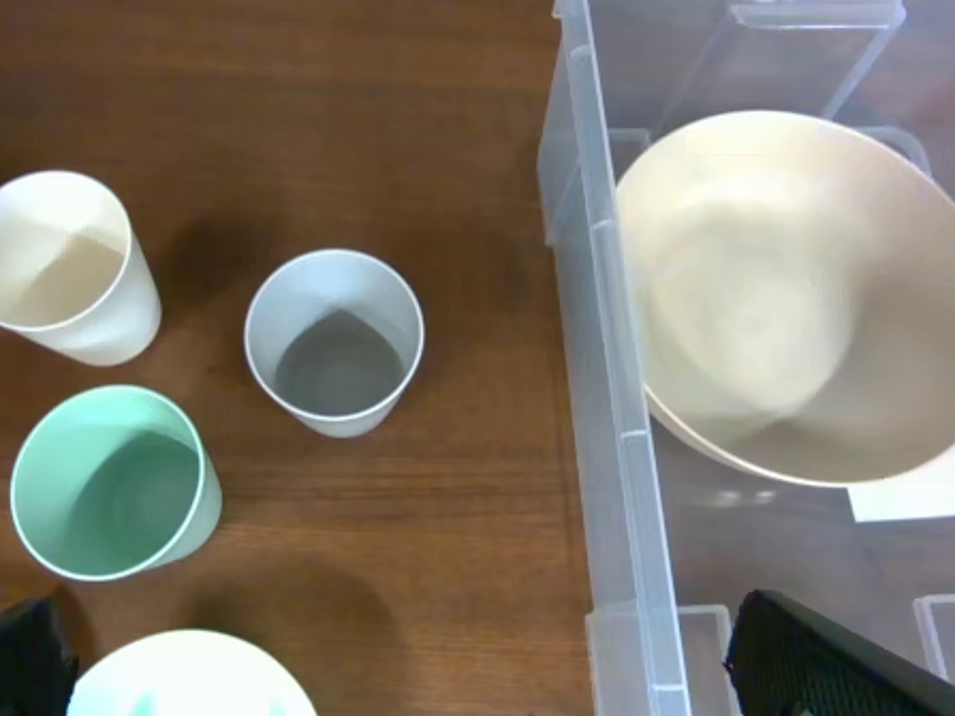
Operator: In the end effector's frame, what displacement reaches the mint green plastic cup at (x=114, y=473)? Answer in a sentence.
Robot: It's 146 mm left, 118 mm down and 219 mm forward.
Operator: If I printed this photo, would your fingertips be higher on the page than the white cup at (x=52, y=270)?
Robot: No.
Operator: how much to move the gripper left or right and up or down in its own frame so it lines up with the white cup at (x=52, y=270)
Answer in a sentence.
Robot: To line the gripper up with the white cup at (x=52, y=270) in its own frame, it should move 183 mm left and 30 mm down.
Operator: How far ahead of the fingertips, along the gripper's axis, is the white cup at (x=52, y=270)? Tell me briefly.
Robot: 273 mm from the fingertips.
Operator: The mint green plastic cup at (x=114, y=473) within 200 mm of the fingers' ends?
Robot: no
